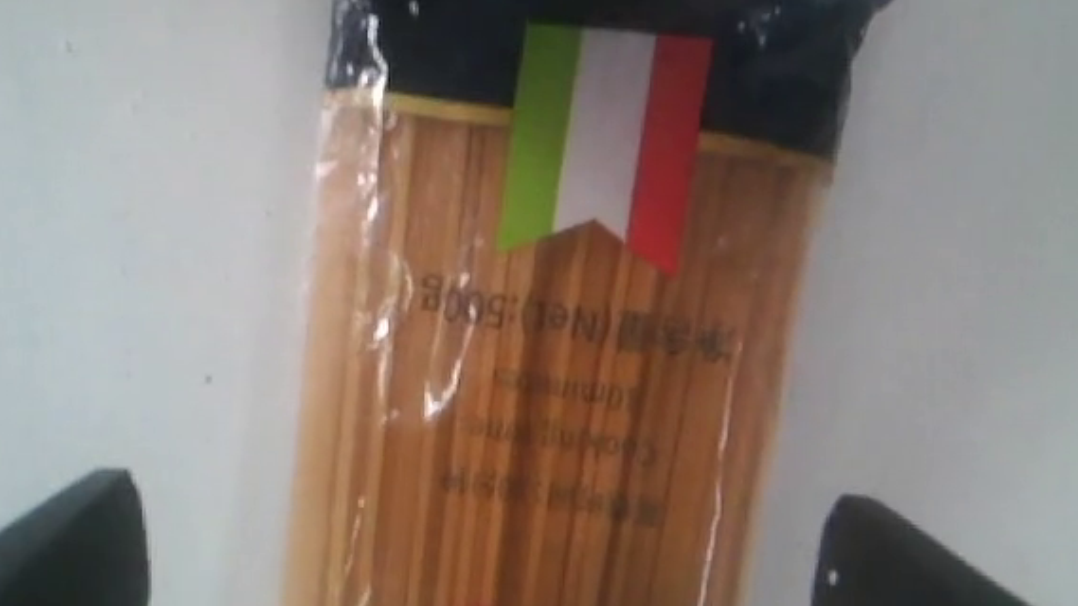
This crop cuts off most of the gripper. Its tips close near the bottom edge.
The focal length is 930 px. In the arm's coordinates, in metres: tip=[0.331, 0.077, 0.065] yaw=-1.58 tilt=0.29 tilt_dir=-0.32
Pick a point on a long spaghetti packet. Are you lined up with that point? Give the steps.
Long spaghetti packet: pixel (580, 146)
Going straight down, the gripper lands at: (473, 517)
Error right in the image ≈ 0.015 m
Error up in the image ≈ 0.061 m
Image right, in the arm's axes = (cos(yaw), sin(yaw)) = (cos(-1.58), sin(-1.58)) = (-0.009, -1.000)
Image up, in the arm's axes = (-sin(yaw), cos(yaw)) = (1.000, -0.009)
Move = error right × image right + error up × image up = 0.015 × (-0.009, -1.000) + 0.061 × (1.000, -0.009) = (0.061, -0.016) m
Goal = tip + move = (0.331, 0.077) + (0.061, -0.016) = (0.392, 0.061) m
Distance to move = √(0.061² + (-0.016)²) = 0.063 m
Lined up (within 0.02 m)? 0.063 ≥ 0.02, so no
